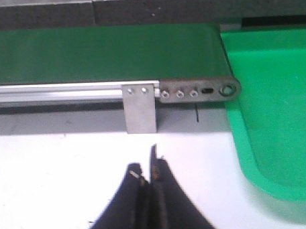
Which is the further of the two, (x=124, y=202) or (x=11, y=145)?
(x=11, y=145)

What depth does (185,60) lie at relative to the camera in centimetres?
36.4

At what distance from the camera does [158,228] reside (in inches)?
3.29

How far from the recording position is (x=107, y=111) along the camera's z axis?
16.18 inches

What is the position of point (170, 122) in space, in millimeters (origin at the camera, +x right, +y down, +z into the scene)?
(21, 9, 390)

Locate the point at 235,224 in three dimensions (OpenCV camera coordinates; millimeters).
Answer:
(67, 90, 281)

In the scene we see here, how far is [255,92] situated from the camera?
1.410 ft

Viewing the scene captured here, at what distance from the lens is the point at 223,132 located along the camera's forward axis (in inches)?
14.64

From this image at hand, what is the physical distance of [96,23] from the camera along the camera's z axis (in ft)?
1.656

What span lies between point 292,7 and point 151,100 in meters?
0.279

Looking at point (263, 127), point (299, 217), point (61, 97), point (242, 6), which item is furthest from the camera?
point (242, 6)

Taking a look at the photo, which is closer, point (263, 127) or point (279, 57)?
point (263, 127)

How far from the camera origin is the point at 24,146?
372 millimetres

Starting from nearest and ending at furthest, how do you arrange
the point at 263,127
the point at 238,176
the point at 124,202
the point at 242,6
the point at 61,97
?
1. the point at 124,202
2. the point at 238,176
3. the point at 61,97
4. the point at 263,127
5. the point at 242,6

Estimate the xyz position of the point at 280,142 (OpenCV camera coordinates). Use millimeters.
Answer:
(132, 29, 351)

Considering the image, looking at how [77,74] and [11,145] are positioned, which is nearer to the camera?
[77,74]

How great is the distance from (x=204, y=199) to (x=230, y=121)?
0.277 feet

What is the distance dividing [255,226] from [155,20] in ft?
1.086

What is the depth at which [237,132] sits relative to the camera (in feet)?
1.070

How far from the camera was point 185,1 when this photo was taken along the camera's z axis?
47.9cm

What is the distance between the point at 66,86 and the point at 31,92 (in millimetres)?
40

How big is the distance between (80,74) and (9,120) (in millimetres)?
127

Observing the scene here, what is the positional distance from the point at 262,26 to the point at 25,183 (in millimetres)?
402
